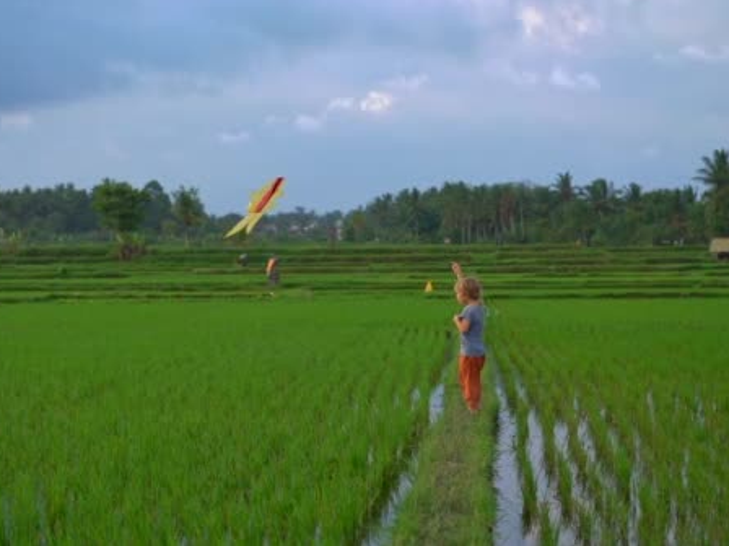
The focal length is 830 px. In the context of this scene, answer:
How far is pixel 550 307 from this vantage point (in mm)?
18850

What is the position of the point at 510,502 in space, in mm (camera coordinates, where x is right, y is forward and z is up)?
(740, 4305, -1174)

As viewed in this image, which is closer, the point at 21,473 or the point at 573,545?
the point at 573,545

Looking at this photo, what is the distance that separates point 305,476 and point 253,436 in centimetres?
102

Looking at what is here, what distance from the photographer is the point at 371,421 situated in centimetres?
585

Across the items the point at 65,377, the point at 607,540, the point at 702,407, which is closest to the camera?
the point at 607,540

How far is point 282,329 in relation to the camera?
542 inches

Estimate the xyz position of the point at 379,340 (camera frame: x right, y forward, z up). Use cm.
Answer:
(22, 1194, -96)

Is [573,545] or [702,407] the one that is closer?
[573,545]

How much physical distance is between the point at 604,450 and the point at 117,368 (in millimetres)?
5464

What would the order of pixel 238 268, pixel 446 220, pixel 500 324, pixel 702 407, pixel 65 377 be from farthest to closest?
pixel 446 220 > pixel 238 268 > pixel 500 324 > pixel 65 377 > pixel 702 407

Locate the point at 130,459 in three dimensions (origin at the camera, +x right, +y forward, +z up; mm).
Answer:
(-1338, 4711, -1069)

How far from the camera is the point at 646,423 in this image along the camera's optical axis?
602cm

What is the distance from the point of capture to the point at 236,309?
19061mm

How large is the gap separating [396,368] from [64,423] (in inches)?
162

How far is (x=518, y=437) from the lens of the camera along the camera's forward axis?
18.8 ft

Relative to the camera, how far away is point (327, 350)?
10.6 m

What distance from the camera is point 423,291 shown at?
25579 millimetres

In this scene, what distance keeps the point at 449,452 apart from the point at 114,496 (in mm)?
2121

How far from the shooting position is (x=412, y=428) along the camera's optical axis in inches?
233

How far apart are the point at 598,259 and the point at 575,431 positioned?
33.5 m

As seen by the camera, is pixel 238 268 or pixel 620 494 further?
pixel 238 268

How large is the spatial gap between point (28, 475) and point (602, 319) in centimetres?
1265
